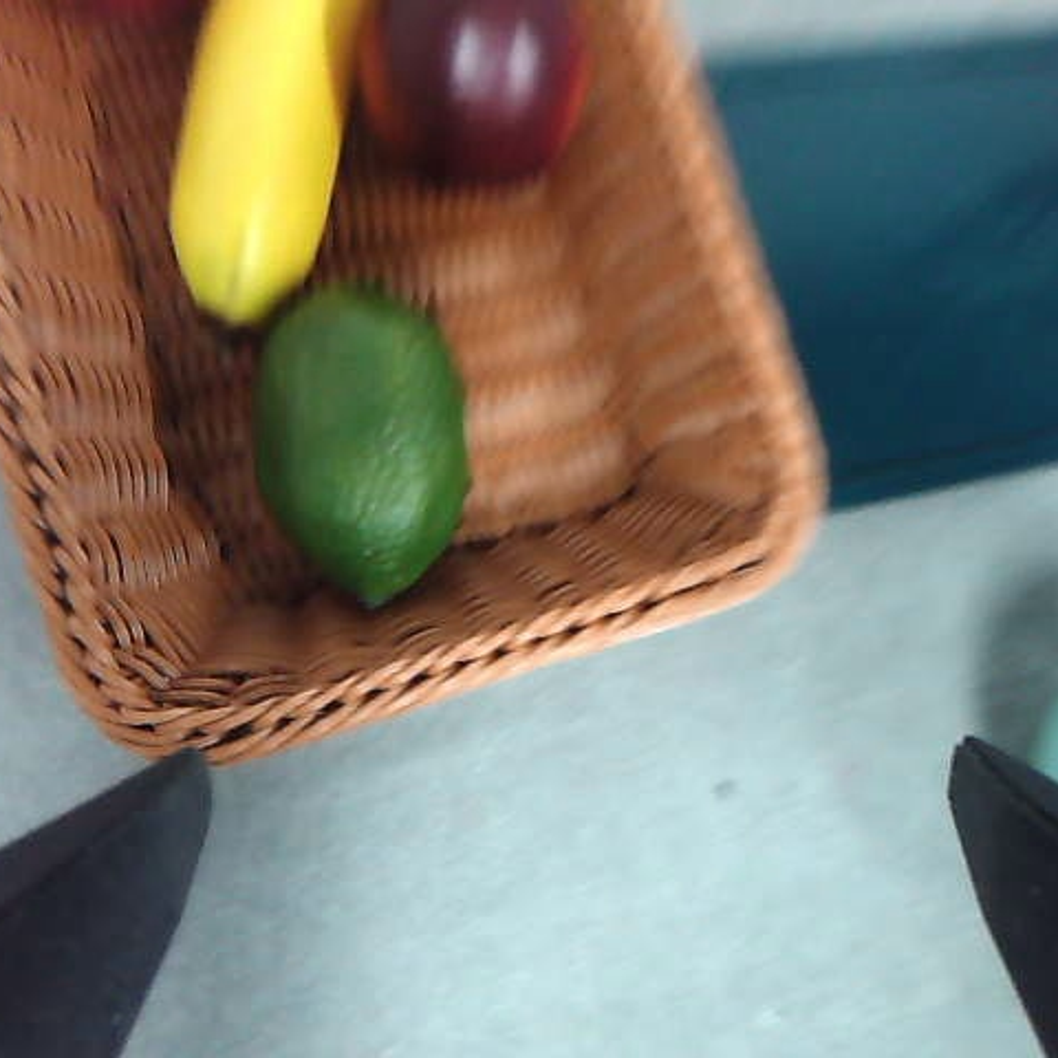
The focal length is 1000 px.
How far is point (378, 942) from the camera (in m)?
0.297
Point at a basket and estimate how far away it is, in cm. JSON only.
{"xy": [724, 439], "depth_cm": 28.1}
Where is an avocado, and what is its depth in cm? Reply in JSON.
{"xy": [362, 439], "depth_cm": 24.9}
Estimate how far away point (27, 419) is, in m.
0.235
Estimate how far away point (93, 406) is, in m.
0.257
